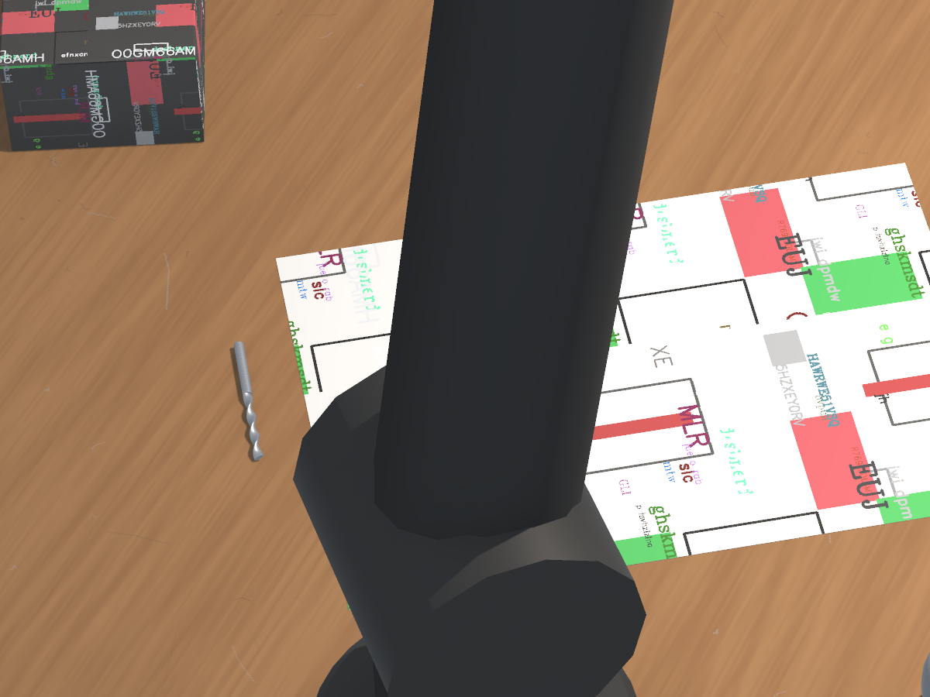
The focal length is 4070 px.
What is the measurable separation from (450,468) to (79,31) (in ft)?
1.61

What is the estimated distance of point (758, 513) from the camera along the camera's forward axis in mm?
1758

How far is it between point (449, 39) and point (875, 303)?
1.729 feet

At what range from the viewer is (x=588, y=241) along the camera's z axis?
1399 millimetres

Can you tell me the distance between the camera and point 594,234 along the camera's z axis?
139.9cm

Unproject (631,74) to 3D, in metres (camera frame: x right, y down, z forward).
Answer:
(0.055, -0.091, 1.351)

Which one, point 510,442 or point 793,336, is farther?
point 793,336

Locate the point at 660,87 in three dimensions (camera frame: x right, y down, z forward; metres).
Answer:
(0.093, -0.124, 1.936)

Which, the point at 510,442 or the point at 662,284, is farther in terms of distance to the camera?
the point at 662,284

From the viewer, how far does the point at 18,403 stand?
181.3 centimetres

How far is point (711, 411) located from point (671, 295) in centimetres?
7.2

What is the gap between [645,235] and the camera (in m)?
1.87

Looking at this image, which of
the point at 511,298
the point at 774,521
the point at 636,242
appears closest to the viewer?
the point at 511,298

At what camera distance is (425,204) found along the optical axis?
1.41 metres

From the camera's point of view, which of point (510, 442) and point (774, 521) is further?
point (774, 521)

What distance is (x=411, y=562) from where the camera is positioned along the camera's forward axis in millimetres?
1502

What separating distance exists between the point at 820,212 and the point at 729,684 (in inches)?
10.90

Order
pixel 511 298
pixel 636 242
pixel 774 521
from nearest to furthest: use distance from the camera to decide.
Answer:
1. pixel 511 298
2. pixel 774 521
3. pixel 636 242

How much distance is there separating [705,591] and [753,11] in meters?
0.36

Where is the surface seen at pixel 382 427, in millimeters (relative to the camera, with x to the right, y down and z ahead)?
(-31, 29, 1504)

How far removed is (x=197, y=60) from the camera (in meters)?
1.90

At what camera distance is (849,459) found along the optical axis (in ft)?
5.83

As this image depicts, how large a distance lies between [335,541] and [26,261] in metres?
0.38
